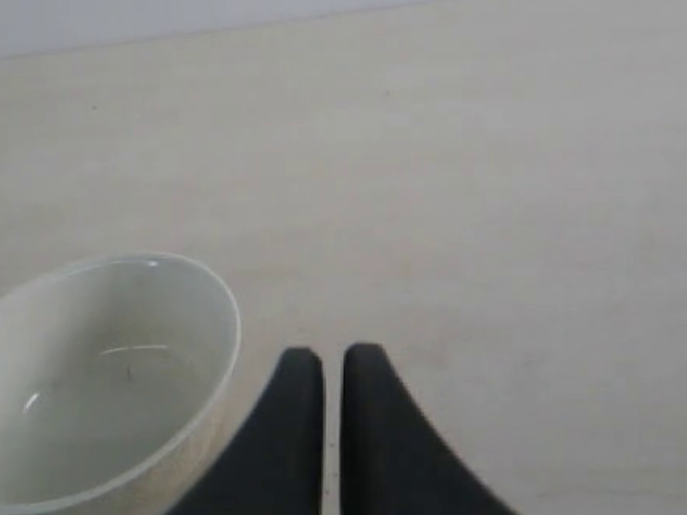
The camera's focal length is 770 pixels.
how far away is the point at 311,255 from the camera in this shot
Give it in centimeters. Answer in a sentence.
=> In camera coordinates, the point at 311,255 has a depth of 41.1 centimeters.
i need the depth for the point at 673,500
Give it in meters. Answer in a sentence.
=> Relative to the camera, the point at 673,500 sits at a depth of 0.284 meters.
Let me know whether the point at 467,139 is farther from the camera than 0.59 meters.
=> No.
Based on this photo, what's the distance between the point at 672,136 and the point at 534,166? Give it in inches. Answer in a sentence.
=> Taking depth into account, the point at 672,136 and the point at 534,166 are 3.1 inches apart.
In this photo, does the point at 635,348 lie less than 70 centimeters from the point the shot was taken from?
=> Yes.
